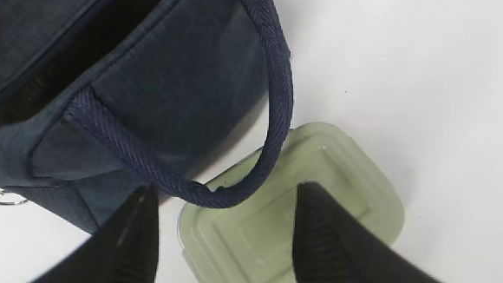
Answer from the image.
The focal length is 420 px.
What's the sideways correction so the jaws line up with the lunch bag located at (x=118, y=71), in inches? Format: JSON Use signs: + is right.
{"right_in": -2.1}
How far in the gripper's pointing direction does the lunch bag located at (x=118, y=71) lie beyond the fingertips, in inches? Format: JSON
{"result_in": 4.6}
